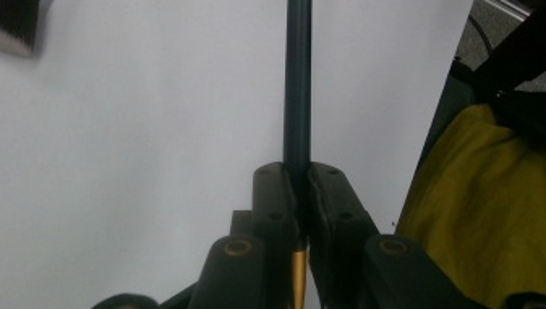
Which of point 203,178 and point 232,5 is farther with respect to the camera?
point 232,5

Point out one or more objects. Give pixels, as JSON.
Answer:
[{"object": "slim dark gold-tipped pencil", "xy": [295, 97]}]

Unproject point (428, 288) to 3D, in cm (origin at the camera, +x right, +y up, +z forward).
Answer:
(2.3, -2.0, 5.1)

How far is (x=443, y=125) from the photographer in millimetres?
323

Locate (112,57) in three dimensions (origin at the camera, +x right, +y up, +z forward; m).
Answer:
(-0.082, 0.050, 0.178)

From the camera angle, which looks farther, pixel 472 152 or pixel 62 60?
pixel 472 152

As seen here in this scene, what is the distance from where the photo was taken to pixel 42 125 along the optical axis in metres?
0.163

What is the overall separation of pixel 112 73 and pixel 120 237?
0.269 ft

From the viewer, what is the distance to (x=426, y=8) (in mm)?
233

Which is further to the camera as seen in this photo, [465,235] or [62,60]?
[465,235]

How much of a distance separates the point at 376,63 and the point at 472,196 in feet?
0.493

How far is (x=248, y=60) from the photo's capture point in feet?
0.643

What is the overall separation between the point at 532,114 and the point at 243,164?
26.7cm

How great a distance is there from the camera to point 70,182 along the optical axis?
6.35 inches

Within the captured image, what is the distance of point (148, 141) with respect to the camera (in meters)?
0.174

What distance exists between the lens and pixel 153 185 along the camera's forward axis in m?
0.170

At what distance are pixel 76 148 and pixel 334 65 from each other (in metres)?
0.145

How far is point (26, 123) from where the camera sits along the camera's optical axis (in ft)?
0.531
